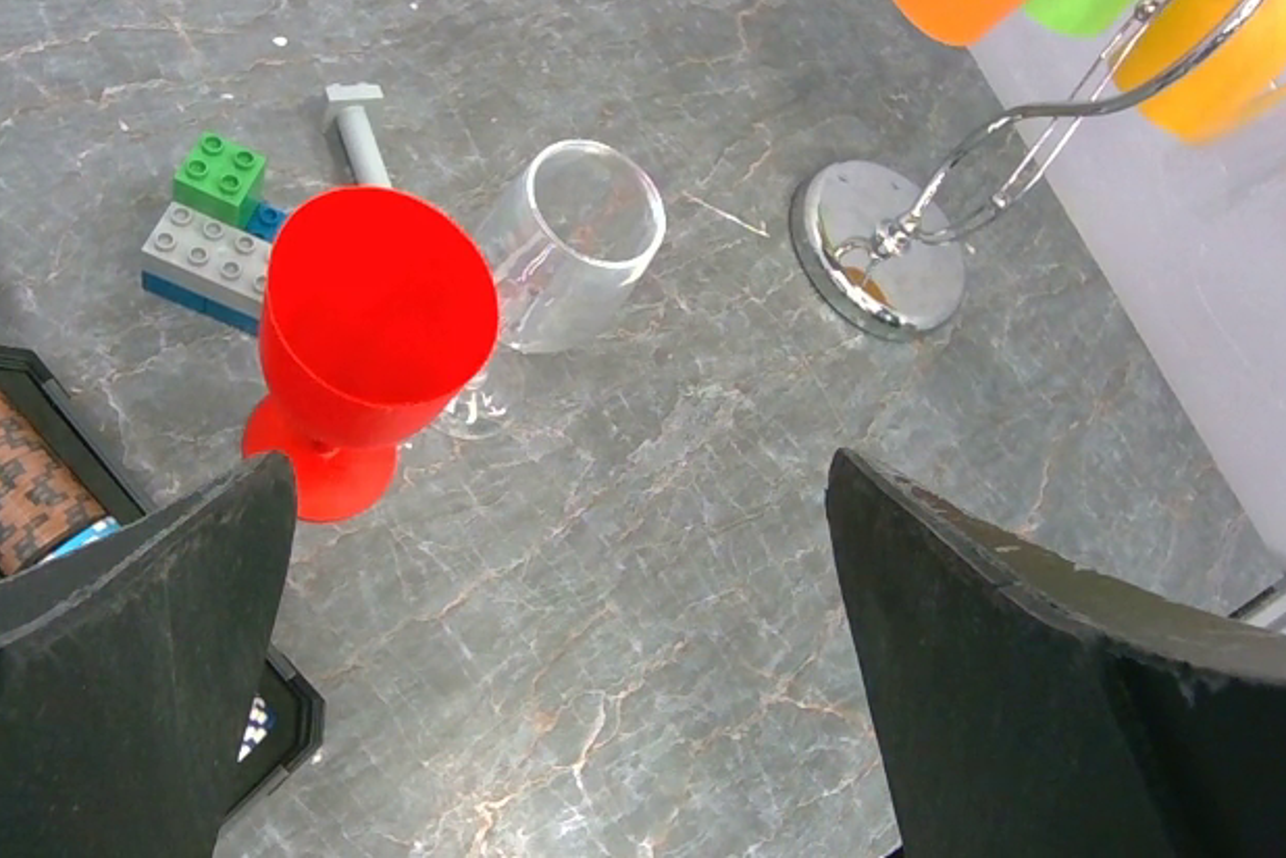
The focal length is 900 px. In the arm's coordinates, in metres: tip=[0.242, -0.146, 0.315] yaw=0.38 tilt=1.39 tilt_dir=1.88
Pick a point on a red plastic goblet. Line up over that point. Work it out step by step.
Red plastic goblet: pixel (377, 327)
Going straight down, the gripper lands at: (318, 704)
Error right in the image: about -0.007 m (measured in the arm's xy plane; from this camera angle, the point appears right of the landing spot)
Error up in the image: about 0.134 m
Image right, in the arm's axes = (cos(yaw), sin(yaw)) = (cos(0.38), sin(0.38)) = (0.929, 0.371)
Image up, in the arm's axes = (-sin(yaw), cos(yaw)) = (-0.371, 0.929)
Move = error right * image right + error up * image up = -0.007 * (0.929, 0.371) + 0.134 * (-0.371, 0.929) = (-0.056, 0.122) m
New position = tip + move = (0.242, -0.146) + (-0.056, 0.122) = (0.186, -0.024) m
Length of the move = sqrt((-0.056)^2 + 0.122^2) = 0.134 m
Already lined up (within 0.02 m)? 0.134 >= 0.02, so no
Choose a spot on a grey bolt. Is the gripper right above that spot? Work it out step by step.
Grey bolt: pixel (346, 96)
Going straight down, the gripper lands at: (318, 704)
Error right in the image: about -0.029 m (measured in the arm's xy plane; from this camera angle, the point appears right of the landing spot)
Error up in the image: about 0.314 m
Image right, in the arm's axes = (cos(yaw), sin(yaw)) = (cos(0.38), sin(0.38)) = (0.929, 0.371)
Image up, in the arm's axes = (-sin(yaw), cos(yaw)) = (-0.371, 0.929)
Move = error right * image right + error up * image up = -0.029 * (0.929, 0.371) + 0.314 * (-0.371, 0.929) = (-0.143, 0.281) m
New position = tip + move = (0.242, -0.146) + (-0.143, 0.281) = (0.099, 0.135) m
Length of the move = sqrt((-0.143)^2 + 0.281^2) = 0.315 m
Lined up (within 0.02 m)? 0.315 >= 0.02, so no
